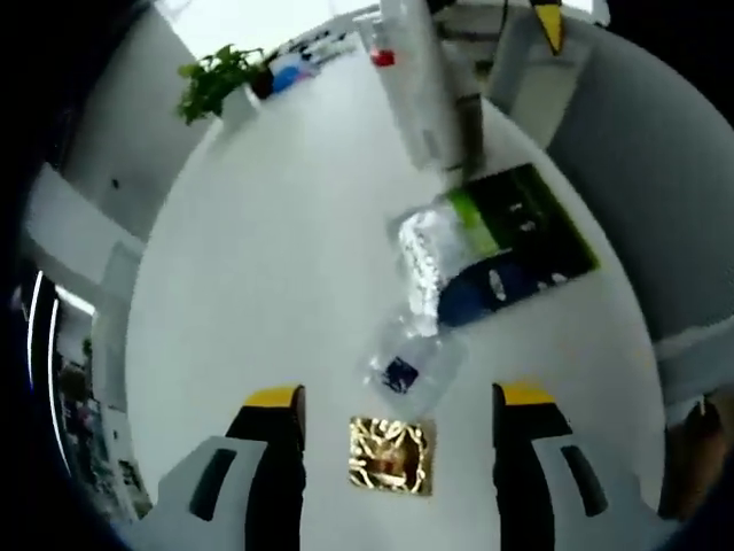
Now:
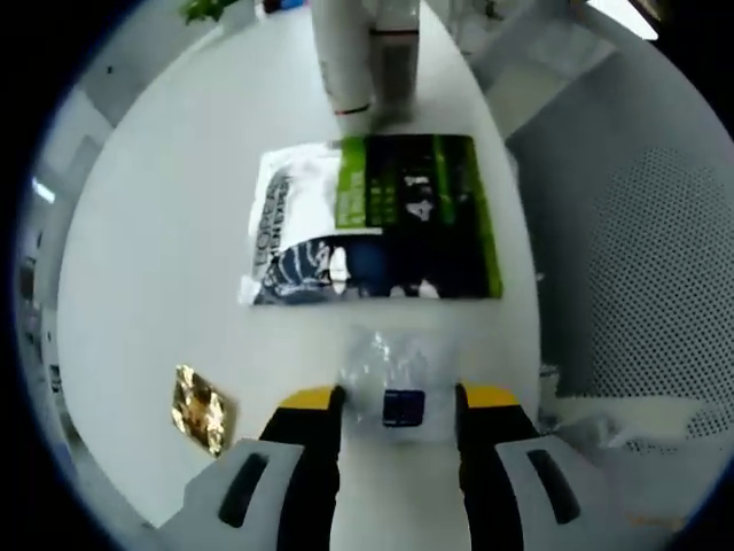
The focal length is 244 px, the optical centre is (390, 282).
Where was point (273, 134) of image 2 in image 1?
[377, 199]
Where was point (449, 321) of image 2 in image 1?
[576, 294]
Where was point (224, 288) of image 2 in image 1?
[396, 332]
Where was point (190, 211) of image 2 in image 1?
[320, 280]
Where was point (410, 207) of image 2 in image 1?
[522, 227]
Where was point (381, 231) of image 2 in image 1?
[511, 248]
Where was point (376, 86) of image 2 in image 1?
[465, 144]
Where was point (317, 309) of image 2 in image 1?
[490, 318]
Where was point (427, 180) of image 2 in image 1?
[521, 205]
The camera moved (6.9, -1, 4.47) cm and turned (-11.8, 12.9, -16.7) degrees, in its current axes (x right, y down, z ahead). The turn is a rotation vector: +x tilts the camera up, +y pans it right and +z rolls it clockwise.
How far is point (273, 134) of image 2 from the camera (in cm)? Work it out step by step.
Match in image 1: (377, 199)
Lens distortion: too large to triangulate
Depth ≈ 16.2 cm
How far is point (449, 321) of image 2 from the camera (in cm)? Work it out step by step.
Match in image 1: (576, 294)
Lens distortion: too large to triangulate
Depth ≈ 12.9 cm
